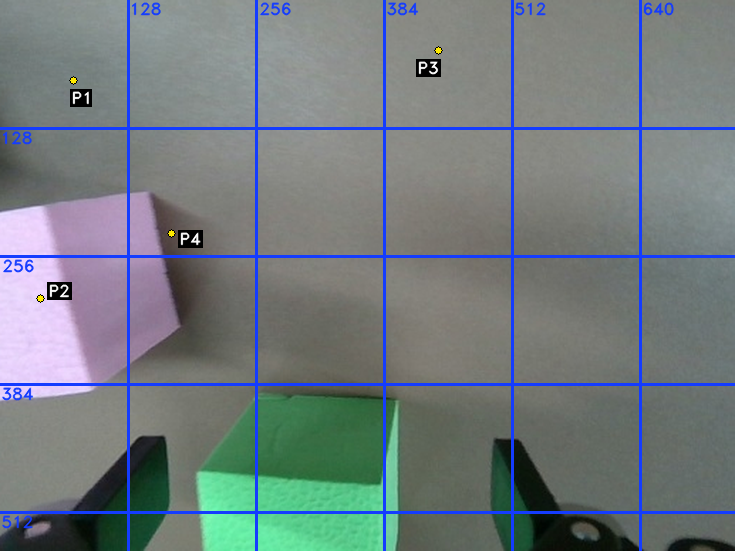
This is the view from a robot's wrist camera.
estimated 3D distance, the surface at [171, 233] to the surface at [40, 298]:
6 cm
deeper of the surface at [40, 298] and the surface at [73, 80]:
the surface at [73, 80]
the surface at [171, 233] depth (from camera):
22 cm
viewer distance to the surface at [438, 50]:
20 cm
